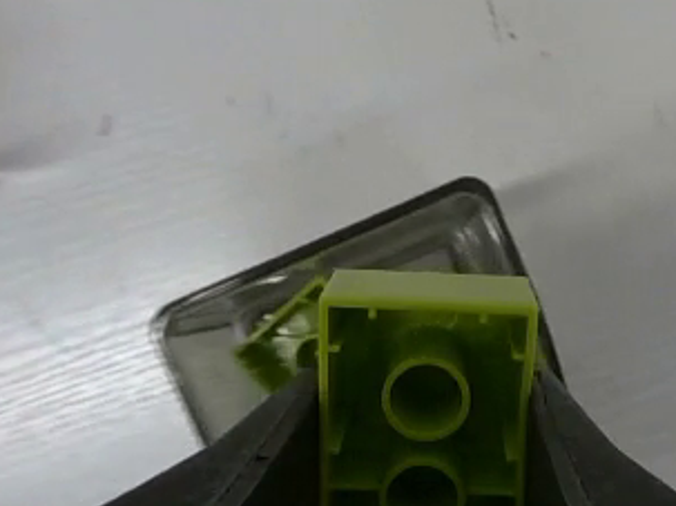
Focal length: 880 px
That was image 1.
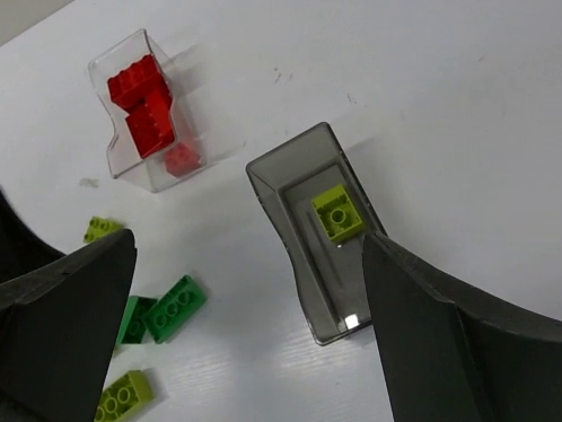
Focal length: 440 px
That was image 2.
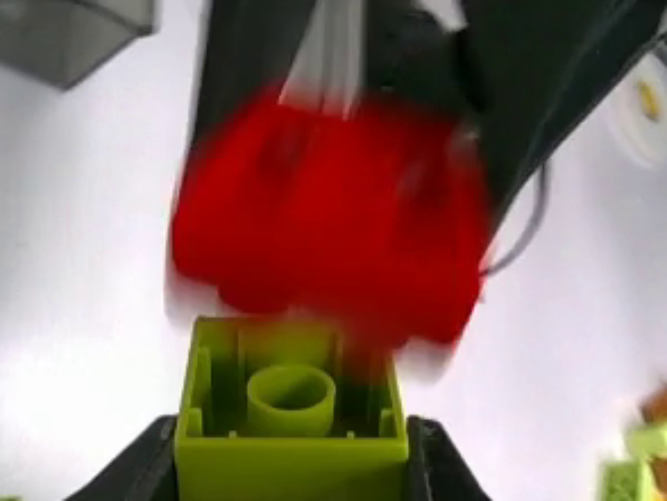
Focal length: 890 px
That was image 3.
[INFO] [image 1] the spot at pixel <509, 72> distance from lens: 25 cm
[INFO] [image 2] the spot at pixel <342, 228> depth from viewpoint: 39 cm
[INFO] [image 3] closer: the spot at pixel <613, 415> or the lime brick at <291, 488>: the lime brick at <291, 488>
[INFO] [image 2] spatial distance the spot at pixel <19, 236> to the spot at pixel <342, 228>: 25 cm
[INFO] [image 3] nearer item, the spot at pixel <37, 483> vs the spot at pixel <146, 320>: the spot at pixel <37, 483>
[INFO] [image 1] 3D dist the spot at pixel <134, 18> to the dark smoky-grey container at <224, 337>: 11 cm
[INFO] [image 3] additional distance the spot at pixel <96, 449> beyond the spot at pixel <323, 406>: 23 cm
